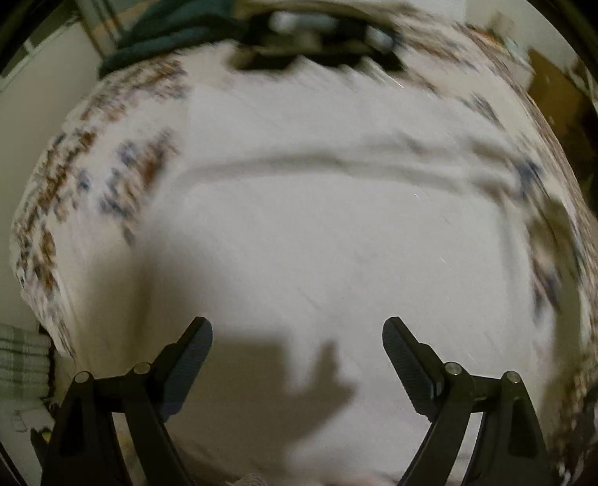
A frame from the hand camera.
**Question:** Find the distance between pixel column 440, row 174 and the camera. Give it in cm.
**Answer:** 22.5 cm

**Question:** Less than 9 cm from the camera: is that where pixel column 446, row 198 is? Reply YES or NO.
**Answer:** NO

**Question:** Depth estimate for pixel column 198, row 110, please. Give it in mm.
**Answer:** 328 mm

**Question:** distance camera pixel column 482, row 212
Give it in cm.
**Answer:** 20.0 cm

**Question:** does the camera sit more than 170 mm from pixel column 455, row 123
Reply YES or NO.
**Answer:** YES

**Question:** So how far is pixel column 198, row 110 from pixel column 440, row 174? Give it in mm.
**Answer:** 371 mm

